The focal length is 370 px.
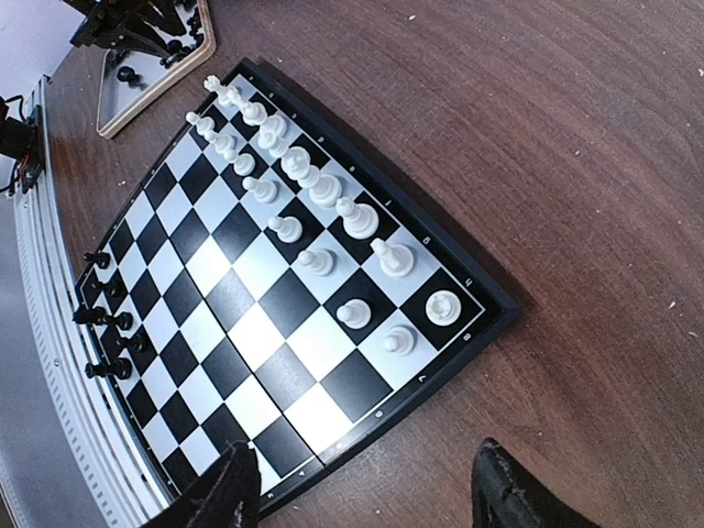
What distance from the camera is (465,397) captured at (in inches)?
7.61

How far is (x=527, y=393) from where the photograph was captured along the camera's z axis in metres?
0.183

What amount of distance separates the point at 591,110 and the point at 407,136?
12.3 centimetres

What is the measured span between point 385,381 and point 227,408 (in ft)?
0.359

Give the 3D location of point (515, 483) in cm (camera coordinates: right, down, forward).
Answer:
(3.4, 4.8, 6.6)

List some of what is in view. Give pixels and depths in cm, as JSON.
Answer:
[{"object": "metal rail", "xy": [43, 330], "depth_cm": 34.3}]

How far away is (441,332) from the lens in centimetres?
18.8

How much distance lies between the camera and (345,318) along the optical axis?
195 mm

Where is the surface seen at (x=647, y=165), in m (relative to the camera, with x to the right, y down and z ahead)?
(0.176, -0.058, 0.175)

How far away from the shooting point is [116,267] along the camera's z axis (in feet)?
0.924

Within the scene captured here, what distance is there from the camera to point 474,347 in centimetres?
18.1

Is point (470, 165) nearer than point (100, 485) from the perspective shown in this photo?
Yes

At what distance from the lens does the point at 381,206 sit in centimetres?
20.9

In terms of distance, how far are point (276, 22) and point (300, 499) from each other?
38.7cm

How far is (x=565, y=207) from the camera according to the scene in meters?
0.191

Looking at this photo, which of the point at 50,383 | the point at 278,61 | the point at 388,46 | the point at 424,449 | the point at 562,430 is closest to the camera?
the point at 562,430

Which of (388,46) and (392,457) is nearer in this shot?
(392,457)

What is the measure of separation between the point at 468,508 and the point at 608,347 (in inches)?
4.85
